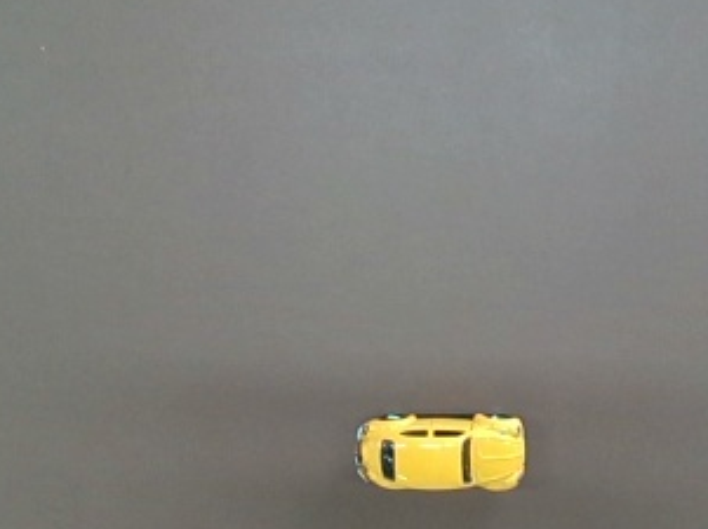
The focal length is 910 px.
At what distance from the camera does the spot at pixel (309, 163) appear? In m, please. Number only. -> 0.599
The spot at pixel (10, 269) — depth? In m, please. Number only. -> 0.632
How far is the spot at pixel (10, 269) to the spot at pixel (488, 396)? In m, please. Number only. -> 0.335
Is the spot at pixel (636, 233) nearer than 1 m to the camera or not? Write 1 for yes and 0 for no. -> 1
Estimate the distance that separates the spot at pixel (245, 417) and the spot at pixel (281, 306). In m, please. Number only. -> 0.079
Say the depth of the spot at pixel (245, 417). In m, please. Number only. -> 0.621
